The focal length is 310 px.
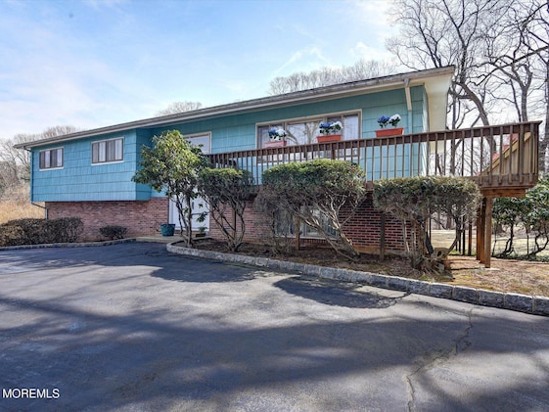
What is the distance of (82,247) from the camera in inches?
401

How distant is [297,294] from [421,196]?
2.46 meters

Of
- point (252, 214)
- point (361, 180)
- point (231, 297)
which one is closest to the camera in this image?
point (231, 297)

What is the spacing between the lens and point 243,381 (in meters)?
2.39

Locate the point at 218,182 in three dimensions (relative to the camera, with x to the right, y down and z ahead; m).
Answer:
(-1.31, -0.55, 7.39)

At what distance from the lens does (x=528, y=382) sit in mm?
2424

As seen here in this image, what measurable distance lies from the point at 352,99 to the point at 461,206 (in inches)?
186

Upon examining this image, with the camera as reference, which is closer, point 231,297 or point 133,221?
point 231,297

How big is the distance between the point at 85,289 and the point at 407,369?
4761 millimetres

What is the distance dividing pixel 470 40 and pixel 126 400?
78.2 feet

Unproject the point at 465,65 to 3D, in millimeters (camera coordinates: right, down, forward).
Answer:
(11911, -8797, 19500)

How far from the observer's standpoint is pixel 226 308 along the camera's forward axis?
13.4 ft

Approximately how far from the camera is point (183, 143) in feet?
26.1

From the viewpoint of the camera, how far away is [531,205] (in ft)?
24.3

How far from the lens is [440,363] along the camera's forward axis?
2.70 meters

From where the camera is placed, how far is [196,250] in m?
7.99

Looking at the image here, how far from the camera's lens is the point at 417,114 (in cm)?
775

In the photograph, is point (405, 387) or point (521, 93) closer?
point (405, 387)

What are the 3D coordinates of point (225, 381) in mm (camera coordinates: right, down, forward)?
(-372, 1333, 2392)

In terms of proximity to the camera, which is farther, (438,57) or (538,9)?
(438,57)

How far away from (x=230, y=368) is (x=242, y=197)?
215 inches

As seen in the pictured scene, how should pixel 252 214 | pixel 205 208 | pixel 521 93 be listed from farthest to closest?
pixel 521 93 > pixel 205 208 > pixel 252 214

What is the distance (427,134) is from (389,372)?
4.86 meters
